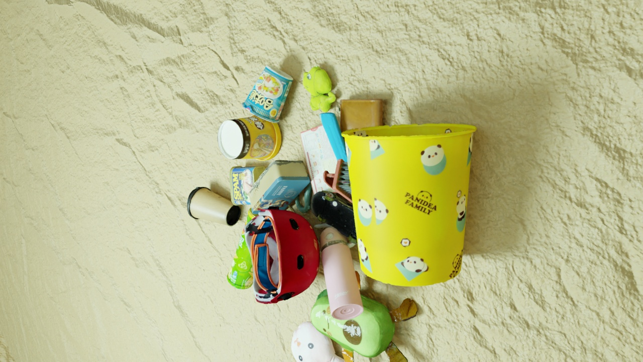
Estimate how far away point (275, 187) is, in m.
1.04
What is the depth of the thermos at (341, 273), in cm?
97.0
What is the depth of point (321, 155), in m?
1.01
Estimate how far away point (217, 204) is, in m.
1.21
